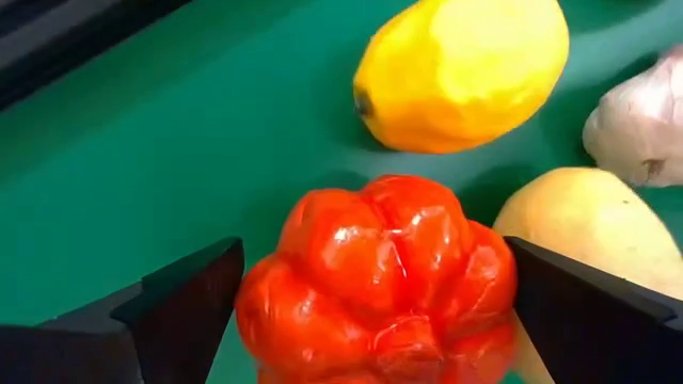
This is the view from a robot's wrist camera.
Which half of the photo should I crop off to keep the lemon, right or left?
(a) left (b) right
=> (a)
If this image were a map with north pointing down, which of the lemon or the pale yellow fruit at (582, 229) would lie further north?
(a) the pale yellow fruit (b) the lemon
=> (a)
Measuring each object's horizontal distance from the right edge of the image, which is farther, the lemon or the pale yellow fruit at (582, 229)?
(a) the lemon (b) the pale yellow fruit
=> (a)
To place a cup beside the pale yellow fruit at (582, 229) on the side away from the red bell pepper at (375, 272), should it go left or right of the pale yellow fruit at (582, 229) in the image?
(a) right (b) left
=> (a)
